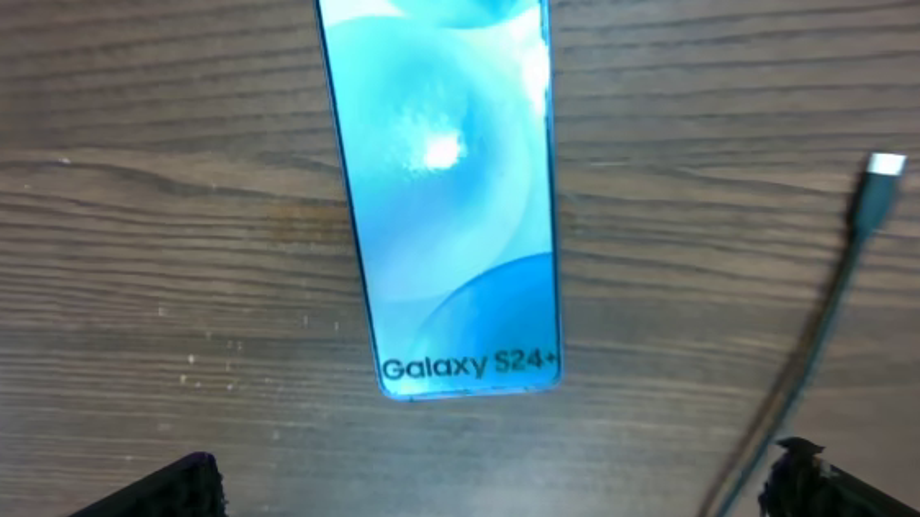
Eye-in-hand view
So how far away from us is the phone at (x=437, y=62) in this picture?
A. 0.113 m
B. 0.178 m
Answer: B
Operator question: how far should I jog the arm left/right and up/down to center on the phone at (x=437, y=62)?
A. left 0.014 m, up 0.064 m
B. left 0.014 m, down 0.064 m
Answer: A
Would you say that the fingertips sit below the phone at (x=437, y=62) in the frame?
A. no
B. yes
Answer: B
